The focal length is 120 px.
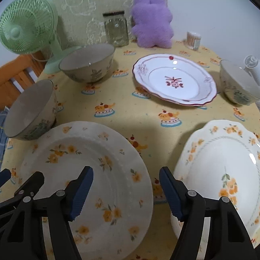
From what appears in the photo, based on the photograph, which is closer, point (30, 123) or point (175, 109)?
point (30, 123)

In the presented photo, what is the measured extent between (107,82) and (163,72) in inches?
5.16

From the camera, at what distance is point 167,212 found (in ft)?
0.426

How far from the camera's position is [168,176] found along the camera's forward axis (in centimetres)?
9.4

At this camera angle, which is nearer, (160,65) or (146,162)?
(146,162)

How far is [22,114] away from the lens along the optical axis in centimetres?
17.9

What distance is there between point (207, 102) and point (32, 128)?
278 mm

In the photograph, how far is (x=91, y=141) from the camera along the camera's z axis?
157 mm

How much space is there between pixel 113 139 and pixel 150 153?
59 mm

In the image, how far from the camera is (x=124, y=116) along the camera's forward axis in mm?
207

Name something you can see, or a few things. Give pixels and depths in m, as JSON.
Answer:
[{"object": "yellow tablecloth", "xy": [146, 112], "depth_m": 0.209}, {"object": "scalloped plate", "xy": [225, 170], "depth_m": 0.141}]

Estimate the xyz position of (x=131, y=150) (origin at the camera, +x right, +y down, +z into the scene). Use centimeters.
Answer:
(0.2, 2.4, 14.2)

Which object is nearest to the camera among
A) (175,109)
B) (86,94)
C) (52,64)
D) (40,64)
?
(175,109)

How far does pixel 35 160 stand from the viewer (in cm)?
14.6

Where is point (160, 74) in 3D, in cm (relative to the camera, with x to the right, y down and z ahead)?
(6.8, -12.7, 25.3)

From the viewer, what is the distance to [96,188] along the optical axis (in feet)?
0.478

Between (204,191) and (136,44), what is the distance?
466mm

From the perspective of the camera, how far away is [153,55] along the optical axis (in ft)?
0.840
